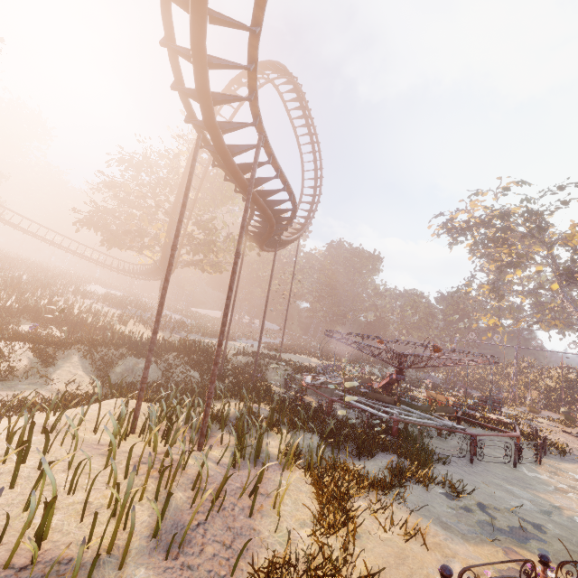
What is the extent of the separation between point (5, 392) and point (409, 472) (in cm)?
1361

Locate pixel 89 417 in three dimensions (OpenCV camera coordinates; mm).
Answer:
(-5701, 3684, 8273)

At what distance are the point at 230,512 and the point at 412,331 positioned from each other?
251 feet

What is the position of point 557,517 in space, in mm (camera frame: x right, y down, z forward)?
(7379, 6263, 7938)

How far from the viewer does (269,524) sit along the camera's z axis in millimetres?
5840

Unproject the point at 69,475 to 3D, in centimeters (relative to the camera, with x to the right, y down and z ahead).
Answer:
(-416, 352, 546)

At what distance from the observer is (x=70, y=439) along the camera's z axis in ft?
21.5

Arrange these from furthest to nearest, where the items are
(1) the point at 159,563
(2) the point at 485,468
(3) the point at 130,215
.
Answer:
(3) the point at 130,215, (2) the point at 485,468, (1) the point at 159,563

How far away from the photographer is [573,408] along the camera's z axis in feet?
95.3

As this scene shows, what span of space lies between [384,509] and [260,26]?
1147 cm

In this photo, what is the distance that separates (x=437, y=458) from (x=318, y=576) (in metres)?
8.29

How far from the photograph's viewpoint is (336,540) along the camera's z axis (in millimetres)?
5484

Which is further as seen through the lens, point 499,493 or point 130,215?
point 130,215

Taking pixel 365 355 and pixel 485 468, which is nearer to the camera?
pixel 485 468

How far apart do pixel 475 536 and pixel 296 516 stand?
13.3 ft

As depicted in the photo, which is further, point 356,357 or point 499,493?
point 356,357

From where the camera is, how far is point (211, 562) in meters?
4.58

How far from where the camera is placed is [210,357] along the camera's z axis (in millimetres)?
19641

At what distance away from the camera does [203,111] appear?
7582 mm

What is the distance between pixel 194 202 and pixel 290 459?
20.0 meters

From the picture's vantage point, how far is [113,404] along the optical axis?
9.59m

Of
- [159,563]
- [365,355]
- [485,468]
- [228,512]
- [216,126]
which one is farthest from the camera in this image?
[365,355]

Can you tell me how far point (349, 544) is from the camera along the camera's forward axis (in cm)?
512
